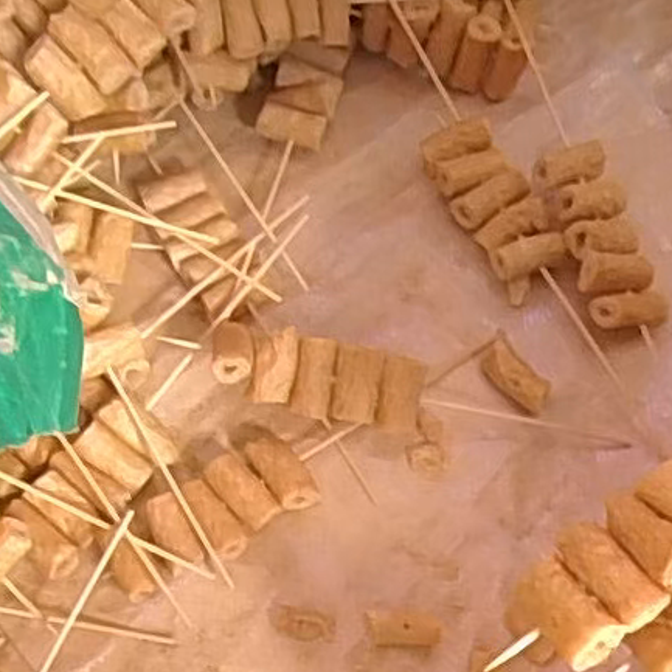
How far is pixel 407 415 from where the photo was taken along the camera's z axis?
47.7cm

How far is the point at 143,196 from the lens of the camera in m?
0.535

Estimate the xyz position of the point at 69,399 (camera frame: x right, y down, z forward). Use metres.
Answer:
(-0.098, 0.023, 0.355)

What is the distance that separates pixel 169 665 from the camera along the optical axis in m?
0.432

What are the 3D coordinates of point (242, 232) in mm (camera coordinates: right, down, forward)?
(-50, -55, 532)

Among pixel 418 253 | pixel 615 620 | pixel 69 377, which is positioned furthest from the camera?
pixel 418 253

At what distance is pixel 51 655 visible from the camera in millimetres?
422

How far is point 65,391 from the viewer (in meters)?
0.354

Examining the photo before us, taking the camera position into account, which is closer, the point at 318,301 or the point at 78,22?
the point at 78,22

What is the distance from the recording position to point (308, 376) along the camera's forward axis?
18.66 inches

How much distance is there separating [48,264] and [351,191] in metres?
0.248

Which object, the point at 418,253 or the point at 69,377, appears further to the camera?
the point at 418,253

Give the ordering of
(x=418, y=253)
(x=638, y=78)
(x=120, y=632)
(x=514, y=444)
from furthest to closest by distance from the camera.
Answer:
(x=638, y=78) → (x=418, y=253) → (x=514, y=444) → (x=120, y=632)

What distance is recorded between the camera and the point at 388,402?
477mm

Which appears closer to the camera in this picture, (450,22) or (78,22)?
(78,22)

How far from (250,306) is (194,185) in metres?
0.079

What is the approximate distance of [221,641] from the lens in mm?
438

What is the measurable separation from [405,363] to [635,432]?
0.120 m

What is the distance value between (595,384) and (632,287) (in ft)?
0.170

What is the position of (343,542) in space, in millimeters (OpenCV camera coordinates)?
(4, 98, 461)

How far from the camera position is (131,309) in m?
0.523

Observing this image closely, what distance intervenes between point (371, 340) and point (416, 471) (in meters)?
0.078

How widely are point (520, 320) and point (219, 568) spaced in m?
0.205
